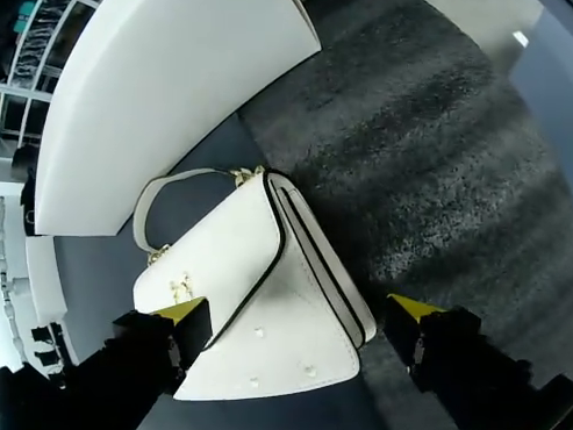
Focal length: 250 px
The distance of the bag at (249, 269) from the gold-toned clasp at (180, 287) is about 7cm.
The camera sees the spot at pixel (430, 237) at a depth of 14cm.
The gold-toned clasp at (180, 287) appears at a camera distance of 16cm.
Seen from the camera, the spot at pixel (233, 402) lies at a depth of 22cm.
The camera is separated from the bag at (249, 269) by 13cm.
